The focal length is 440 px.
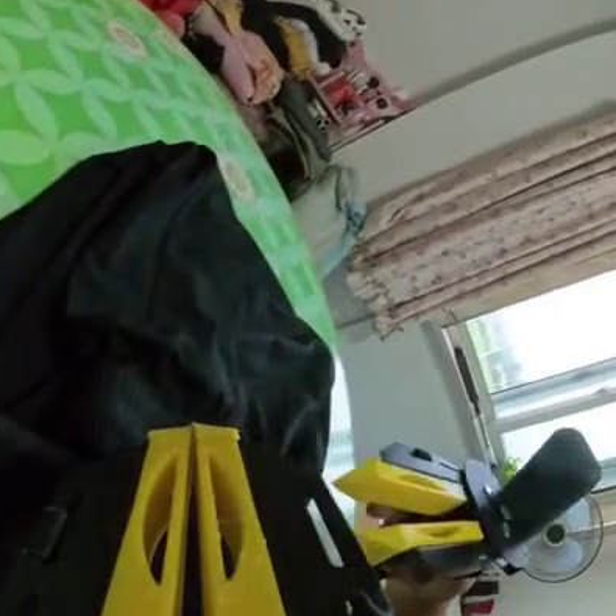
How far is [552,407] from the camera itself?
297.6 cm

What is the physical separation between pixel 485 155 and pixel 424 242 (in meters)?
0.555

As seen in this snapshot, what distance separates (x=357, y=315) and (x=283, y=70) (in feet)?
4.434

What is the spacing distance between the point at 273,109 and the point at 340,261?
0.763m

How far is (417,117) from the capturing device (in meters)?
2.138

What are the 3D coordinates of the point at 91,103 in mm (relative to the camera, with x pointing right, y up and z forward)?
(-203, 226, 405)

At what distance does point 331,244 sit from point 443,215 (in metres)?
0.549

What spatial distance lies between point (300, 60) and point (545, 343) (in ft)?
7.723

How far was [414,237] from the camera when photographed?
2.148 meters

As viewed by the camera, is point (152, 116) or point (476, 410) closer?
point (152, 116)

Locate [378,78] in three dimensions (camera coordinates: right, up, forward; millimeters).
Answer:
(405, 1152, 2152)

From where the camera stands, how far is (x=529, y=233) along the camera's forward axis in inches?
82.03

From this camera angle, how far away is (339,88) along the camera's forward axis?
212.3 cm

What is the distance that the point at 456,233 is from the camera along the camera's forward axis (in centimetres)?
206.1

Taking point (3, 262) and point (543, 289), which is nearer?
point (3, 262)

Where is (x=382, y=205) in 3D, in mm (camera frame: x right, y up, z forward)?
(382, 514, 2243)

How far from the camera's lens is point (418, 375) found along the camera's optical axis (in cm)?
267.3

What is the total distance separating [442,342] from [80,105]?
2.428 m

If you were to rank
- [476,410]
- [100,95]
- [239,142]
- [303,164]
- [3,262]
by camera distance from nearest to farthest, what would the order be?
[3,262], [100,95], [239,142], [303,164], [476,410]

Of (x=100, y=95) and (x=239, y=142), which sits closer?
(x=100, y=95)

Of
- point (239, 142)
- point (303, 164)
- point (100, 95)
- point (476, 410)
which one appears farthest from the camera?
point (476, 410)

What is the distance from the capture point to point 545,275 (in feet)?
7.179

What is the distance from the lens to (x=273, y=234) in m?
0.691
